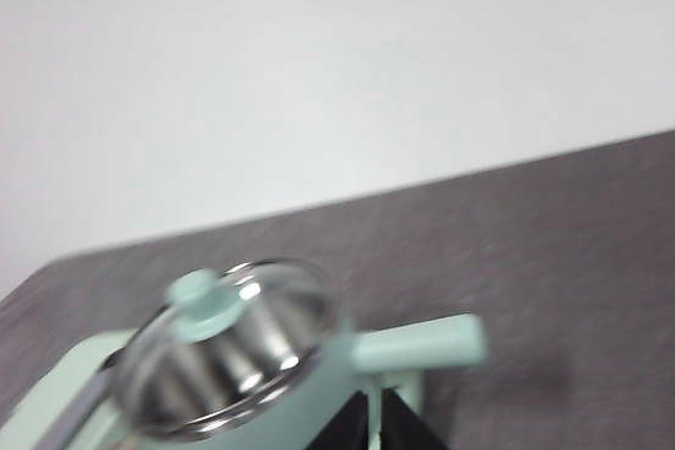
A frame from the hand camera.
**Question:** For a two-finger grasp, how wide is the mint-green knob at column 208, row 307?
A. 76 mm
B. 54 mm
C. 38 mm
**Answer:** C.

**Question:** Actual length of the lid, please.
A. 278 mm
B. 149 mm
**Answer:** B.

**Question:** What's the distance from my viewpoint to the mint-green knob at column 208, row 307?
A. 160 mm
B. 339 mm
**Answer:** B.

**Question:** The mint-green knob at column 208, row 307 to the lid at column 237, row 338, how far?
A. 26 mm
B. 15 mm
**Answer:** A.

